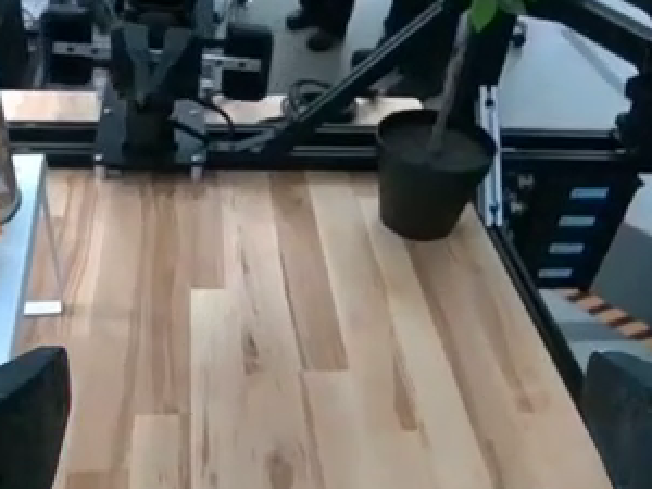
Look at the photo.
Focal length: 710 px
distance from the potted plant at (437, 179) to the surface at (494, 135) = 12 centimetres
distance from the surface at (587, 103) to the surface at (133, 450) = 276 centimetres
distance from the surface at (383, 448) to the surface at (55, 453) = 46 centimetres
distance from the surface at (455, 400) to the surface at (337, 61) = 257 centimetres
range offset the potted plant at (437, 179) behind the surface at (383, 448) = 16 centimetres
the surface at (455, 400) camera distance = 59 centimetres
